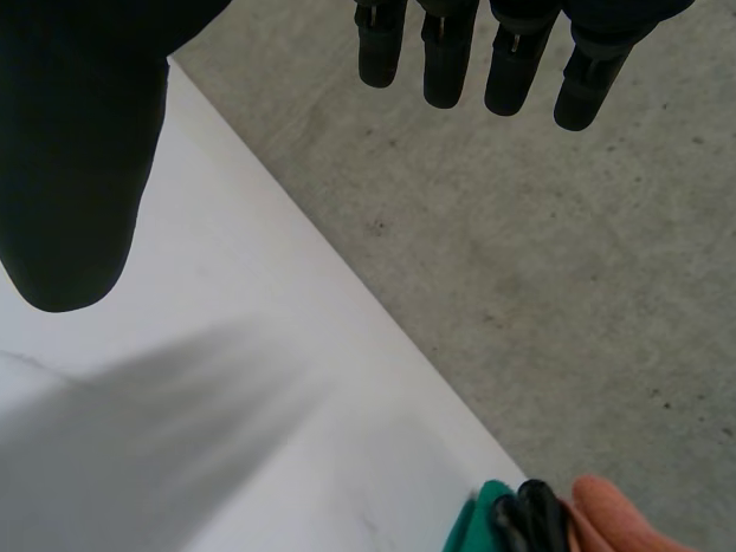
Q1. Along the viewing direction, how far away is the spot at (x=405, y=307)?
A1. 68.7 cm

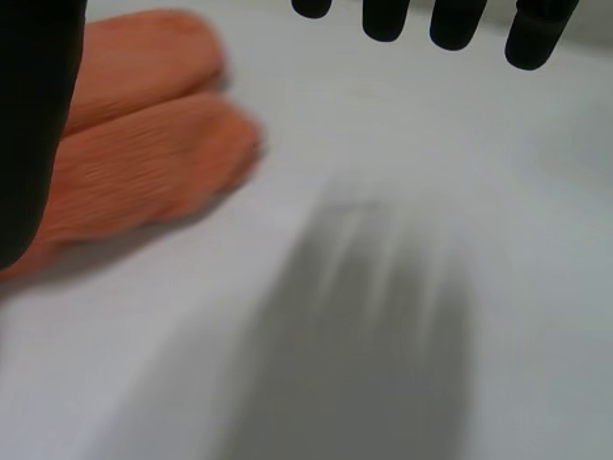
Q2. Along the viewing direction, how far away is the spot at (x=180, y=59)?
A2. 35.2 cm

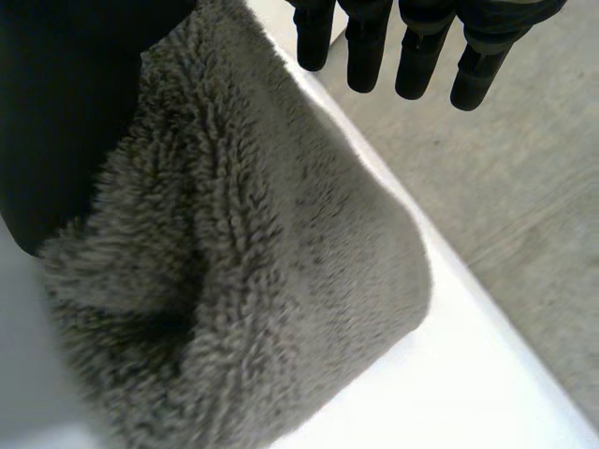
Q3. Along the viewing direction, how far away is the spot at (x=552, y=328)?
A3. 54.9 cm

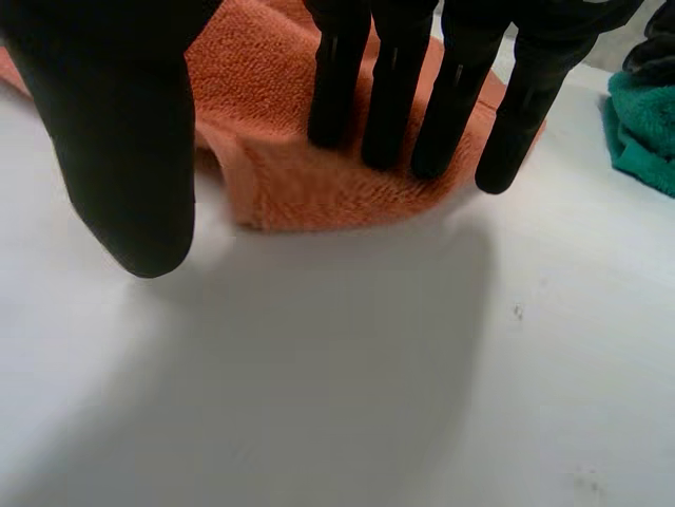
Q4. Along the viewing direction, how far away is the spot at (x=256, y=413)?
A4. 9.7 cm

